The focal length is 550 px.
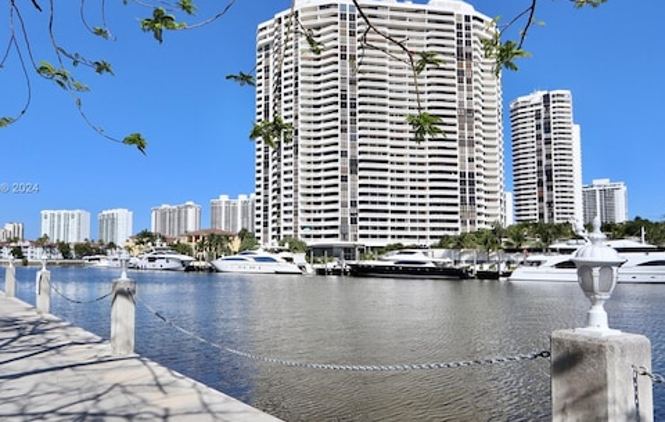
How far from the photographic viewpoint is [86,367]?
764cm

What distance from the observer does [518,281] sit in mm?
63576

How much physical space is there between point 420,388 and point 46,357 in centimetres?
622

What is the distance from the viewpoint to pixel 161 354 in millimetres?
12149

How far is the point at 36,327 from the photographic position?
449 inches

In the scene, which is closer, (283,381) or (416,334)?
(283,381)

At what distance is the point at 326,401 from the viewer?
8751 millimetres

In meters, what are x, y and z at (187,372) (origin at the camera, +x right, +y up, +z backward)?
(-2.72, -3.03, -10.35)

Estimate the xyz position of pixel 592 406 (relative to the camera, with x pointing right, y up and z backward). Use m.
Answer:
(1.36, -1.03, -3.03)

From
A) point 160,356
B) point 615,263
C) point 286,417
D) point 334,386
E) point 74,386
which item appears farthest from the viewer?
point 160,356

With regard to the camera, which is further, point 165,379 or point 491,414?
point 491,414

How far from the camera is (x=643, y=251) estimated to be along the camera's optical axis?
2489 inches

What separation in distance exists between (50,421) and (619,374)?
15.7 feet

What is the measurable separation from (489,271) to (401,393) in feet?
222

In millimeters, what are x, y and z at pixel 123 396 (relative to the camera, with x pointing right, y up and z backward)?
(-2321, -2060, -6123)

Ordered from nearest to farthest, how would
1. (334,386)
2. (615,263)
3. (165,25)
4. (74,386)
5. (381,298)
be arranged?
(615,263) → (165,25) → (74,386) → (334,386) → (381,298)

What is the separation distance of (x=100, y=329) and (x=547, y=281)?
5408 cm

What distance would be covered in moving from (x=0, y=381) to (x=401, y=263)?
7199 cm

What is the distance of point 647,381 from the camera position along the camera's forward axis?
3.01 m

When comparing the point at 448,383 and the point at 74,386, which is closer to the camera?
the point at 74,386

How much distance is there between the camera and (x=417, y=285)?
5705 centimetres

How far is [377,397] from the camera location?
30.1 ft

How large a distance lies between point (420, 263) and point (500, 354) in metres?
61.9
